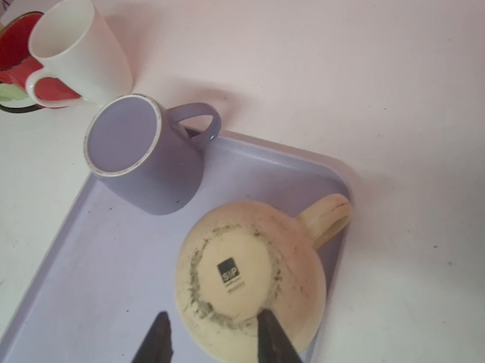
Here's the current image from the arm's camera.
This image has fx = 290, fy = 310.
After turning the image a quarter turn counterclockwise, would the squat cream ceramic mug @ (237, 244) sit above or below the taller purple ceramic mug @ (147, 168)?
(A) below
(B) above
(B)
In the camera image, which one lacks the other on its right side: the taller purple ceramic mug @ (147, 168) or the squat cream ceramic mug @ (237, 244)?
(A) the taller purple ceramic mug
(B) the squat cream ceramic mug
(B)
